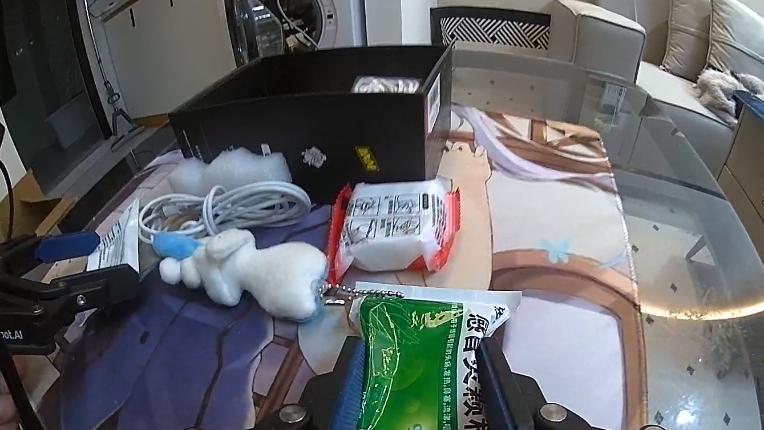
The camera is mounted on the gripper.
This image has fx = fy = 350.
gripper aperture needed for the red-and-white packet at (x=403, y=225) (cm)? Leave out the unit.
6.7
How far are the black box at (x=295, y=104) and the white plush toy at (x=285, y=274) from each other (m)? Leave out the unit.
0.092
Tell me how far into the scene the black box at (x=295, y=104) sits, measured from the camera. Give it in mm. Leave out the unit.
165
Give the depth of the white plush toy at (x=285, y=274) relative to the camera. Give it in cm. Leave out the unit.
14.5
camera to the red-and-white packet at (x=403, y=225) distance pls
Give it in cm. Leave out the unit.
16.3
